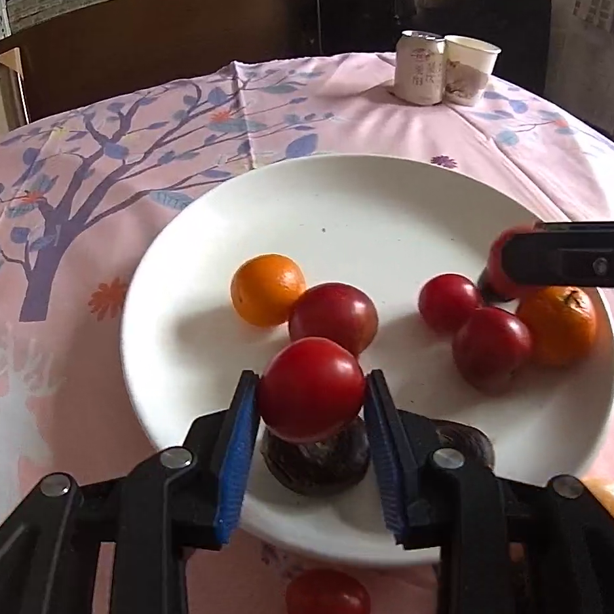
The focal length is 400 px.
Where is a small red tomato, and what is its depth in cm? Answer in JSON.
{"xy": [329, 605], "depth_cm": 10.4}
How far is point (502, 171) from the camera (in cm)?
34.4
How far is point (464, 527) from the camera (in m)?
0.057
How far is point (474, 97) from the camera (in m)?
0.455
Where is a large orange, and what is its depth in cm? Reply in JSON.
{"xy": [267, 286], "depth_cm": 18.9}
